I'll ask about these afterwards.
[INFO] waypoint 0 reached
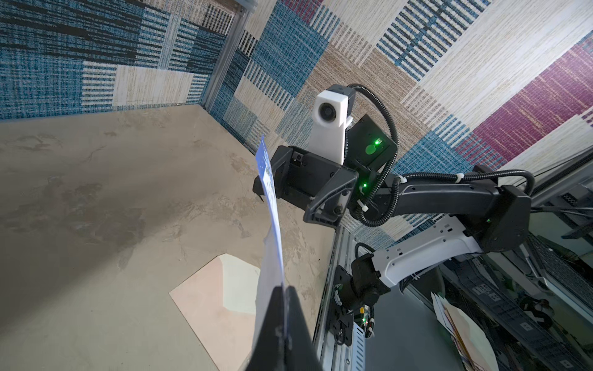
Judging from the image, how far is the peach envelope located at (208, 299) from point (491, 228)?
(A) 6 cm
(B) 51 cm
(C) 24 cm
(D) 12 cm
(B) 51 cm
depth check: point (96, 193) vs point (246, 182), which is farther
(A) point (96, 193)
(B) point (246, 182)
(B) point (246, 182)
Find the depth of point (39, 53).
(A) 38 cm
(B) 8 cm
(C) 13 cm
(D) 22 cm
(A) 38 cm
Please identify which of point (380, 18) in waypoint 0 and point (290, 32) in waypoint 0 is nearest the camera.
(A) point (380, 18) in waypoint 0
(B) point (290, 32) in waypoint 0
(A) point (380, 18) in waypoint 0
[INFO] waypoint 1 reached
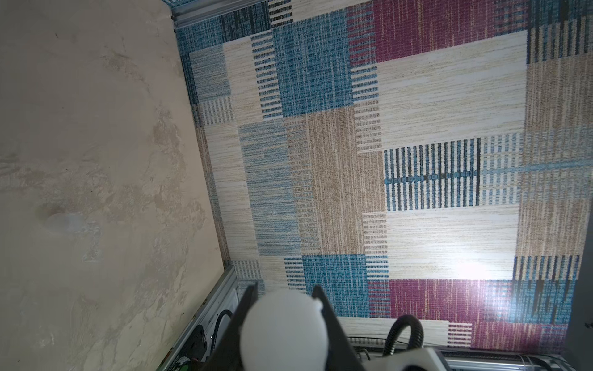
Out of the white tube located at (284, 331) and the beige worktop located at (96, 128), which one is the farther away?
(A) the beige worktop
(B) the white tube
(A) the beige worktop
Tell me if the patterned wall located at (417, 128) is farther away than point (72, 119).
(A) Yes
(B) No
(A) Yes
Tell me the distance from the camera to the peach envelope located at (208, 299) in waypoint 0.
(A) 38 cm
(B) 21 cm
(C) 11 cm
(A) 38 cm
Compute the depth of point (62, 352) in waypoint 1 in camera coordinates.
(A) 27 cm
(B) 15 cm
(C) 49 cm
(A) 27 cm
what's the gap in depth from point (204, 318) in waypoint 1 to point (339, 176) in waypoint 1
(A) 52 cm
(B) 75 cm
(A) 52 cm
